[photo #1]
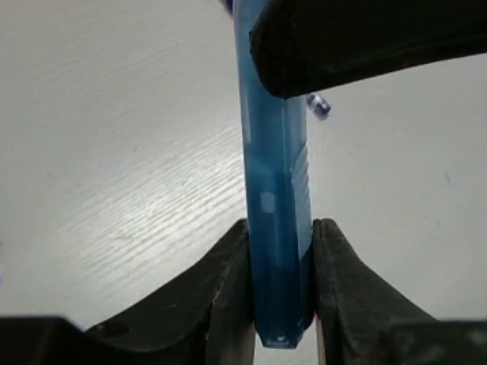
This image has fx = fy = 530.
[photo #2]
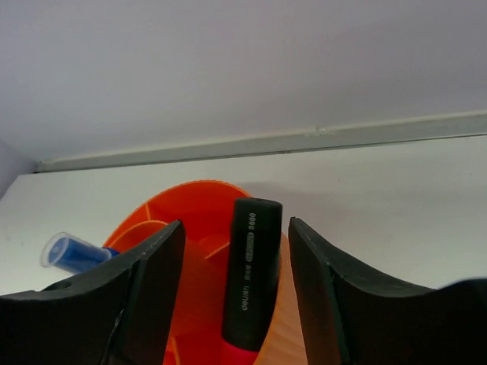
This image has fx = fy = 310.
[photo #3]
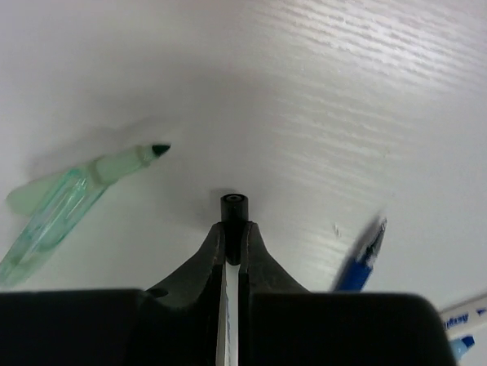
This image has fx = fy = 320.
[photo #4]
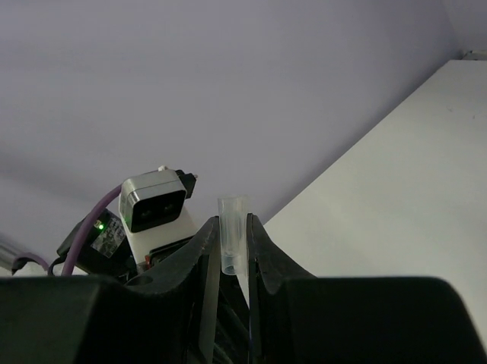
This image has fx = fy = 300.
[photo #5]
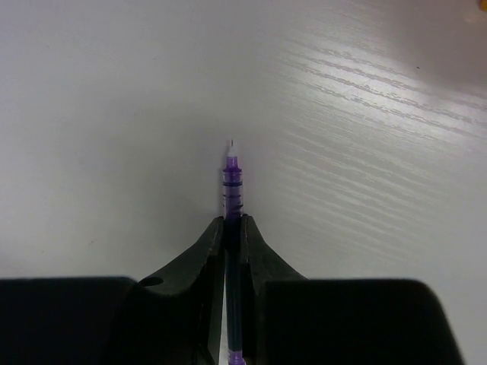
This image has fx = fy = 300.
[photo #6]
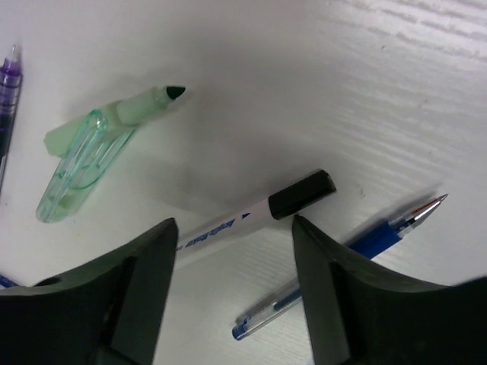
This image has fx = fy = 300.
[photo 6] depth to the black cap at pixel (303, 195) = 137 millimeters.
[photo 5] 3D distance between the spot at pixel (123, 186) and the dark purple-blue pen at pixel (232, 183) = 56 millimeters.
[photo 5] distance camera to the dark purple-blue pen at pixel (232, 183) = 143 millimeters.
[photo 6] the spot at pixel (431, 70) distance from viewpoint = 113 millimeters.
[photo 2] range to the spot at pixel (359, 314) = 58 millimeters.
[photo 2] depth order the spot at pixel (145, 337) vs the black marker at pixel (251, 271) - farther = The black marker at pixel (251, 271).
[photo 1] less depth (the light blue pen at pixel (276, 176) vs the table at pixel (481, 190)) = The light blue pen.
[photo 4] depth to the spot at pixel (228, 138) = 662 millimeters.
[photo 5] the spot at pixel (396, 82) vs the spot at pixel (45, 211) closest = The spot at pixel (396, 82).
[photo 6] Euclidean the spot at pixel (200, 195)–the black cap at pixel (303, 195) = 53 millimeters.
